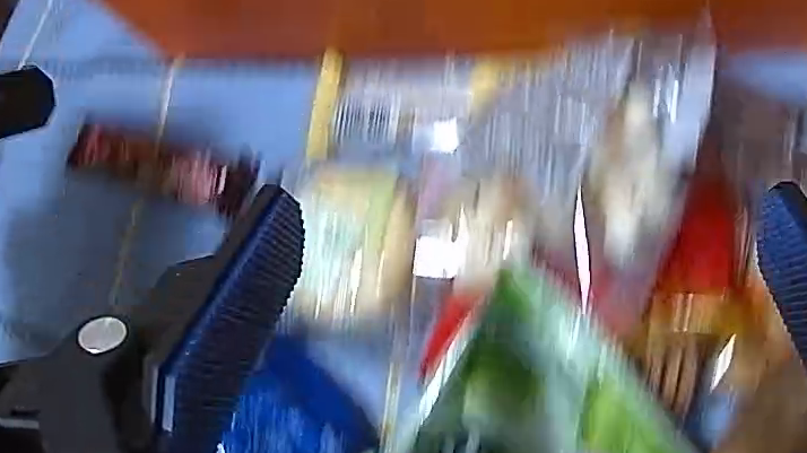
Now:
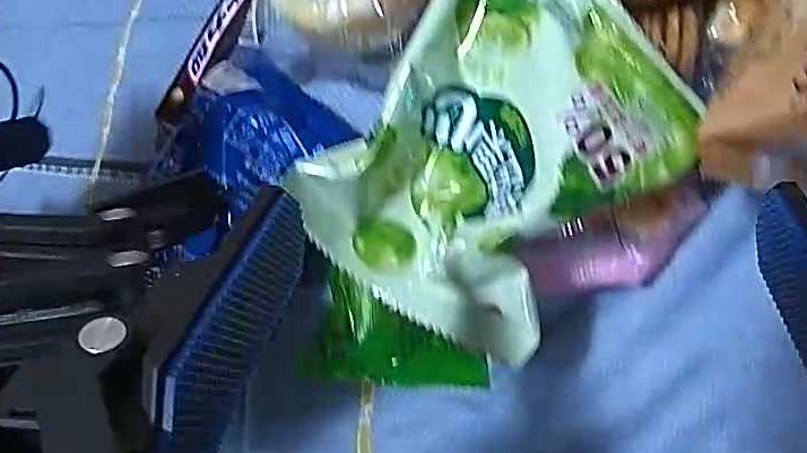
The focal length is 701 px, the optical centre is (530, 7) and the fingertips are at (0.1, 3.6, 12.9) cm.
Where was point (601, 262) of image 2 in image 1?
out of view
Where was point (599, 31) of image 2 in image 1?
[602, 393]
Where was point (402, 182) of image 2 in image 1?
out of view
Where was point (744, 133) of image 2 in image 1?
out of view
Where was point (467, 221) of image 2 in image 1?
out of view
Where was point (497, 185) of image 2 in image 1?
out of view
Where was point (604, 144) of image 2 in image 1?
out of view
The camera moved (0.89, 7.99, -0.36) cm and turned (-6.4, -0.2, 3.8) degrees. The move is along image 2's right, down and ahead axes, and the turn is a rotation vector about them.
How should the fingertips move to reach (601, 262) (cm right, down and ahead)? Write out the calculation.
In image 1: out of view, so can't triangulate
Depth ≈ 19.1 cm
Right of the camera ≈ 2.1 cm
Down from the camera ≈ 7.3 cm
Offset = (right, down, depth) - fingertips = (2.1, 7.3, 19.1) - (0.1, 3.6, 12.9) = (2.0, 3.7, 6.2) cm
Between the fingers? no
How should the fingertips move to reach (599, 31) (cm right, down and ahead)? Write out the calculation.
In image 1: (602, 393)
Lens distortion: too large to triangulate
Depth ≈ 18.9 cm
Right of the camera = (x - centre x) × depth / focal length = (599 - 530) × 18.9 / 701 = 1.9 cm
Down from the camera = (y - centre y) × depth / focal length = (31 - 7) × 18.9 / 701 = 0.6 cm
Offset = (right, down, depth) - fingertips = (1.9, 0.6, 18.9) - (0.1, 3.6, 12.9) = (1.8, -3.0, 6.0) cm
Between the fingers? no
